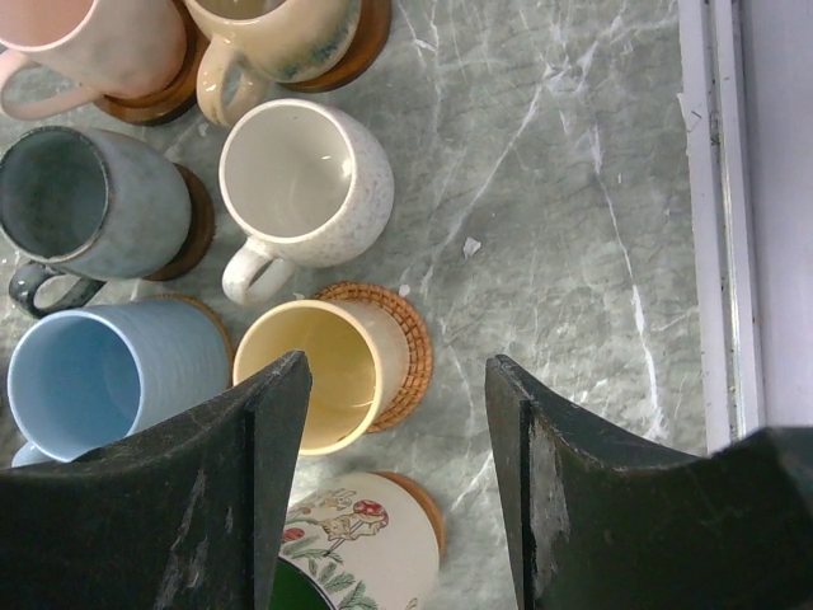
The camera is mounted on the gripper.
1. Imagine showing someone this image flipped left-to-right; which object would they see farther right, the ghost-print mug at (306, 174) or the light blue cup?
the light blue cup
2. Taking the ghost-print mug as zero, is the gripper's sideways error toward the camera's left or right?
right
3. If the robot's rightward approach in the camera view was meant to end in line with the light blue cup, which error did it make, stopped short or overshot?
overshot
